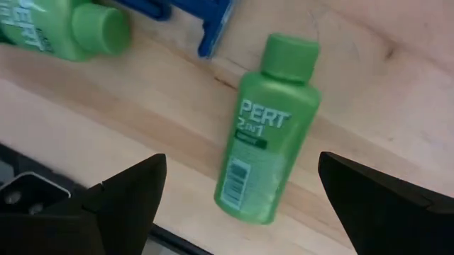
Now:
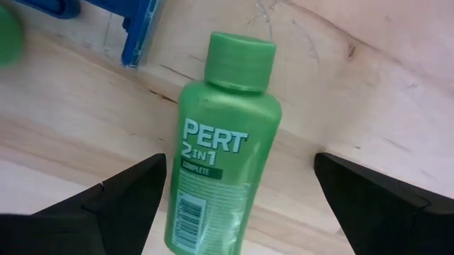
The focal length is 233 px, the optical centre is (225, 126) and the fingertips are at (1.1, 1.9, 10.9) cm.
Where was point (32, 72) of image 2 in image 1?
[132, 61]
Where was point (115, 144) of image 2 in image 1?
[182, 118]
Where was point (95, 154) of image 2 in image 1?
[167, 125]
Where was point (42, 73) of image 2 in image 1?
[139, 62]
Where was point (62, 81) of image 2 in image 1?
[152, 68]
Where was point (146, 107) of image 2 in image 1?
[211, 90]
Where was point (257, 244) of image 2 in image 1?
[289, 217]
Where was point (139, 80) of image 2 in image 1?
[209, 69]
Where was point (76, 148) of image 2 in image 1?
[154, 119]
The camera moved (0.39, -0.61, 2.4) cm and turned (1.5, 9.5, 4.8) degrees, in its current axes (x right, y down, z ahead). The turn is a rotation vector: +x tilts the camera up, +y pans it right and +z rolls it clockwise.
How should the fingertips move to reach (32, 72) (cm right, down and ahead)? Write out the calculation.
Match in image 1: (132, 61)
Lens distortion: small
Without the rotation = (132, 61) rotated by (-1.5, -9.5, -4.8) degrees = (79, 72)
Shift in x = 79 - 32 = 47 px
Pixels from centre = 79 - 225 = -146 px
Depth = (focal length × move right - pixels from centre × move ahead) / shift = (233 × 0.39 - (-146) × 2.4) / 47 = (90.87 - (-350.4)) / 47 = 441.27 / 47 = 9.4 cm
Right of the camera = (x - centre x) × depth / focal length = (32 - 225) × 9.4 / 233 = -7.8 cm
Down from the camera = (y - centre y) × depth / focal length = (72 - 126) × 9.4 / 233 = -2.2 cm
Offset = (right, down, depth) - fingertips = (-7.8, -2.2, 9.4) - (1.1, 1.9, 10.9) = (-8.9, -4.1, -1.5) cm
Would the fingertips close on that exact spot? no
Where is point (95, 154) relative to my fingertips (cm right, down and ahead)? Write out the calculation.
Match in image 1: (167, 125)
Lens distortion: small
Without the rotation = (167, 125) rotated by (-1.5, -9.5, -4.8) degrees = (124, 138)
Shift in x = 124 - 95 = 29 px
Pixels from centre = 124 - 225 = -101 px
Depth = (focal length × move right - pixels from centre × move ahead) / shift = (233 × 0.39 - (-101) × 2.4) / 29 = (90.87 - (-242.4)) / 29 = 333.27 / 29 = 11.5 cm
Right of the camera = (x - centre x) × depth / focal length = (95 - 225) × 11.5 / 233 = -6.4 cm
Down from the camera = (y - centre y) × depth / focal length = (154 - 126) × 11.5 / 233 = 1.4 cm
Offset = (right, down, depth) - fingertips = (-6.4, 1.4, 11.5) - (1.1, 1.9, 10.9) = (-7.5, -0.5, 0.6) cm
Would the fingertips close on that exact spot? no
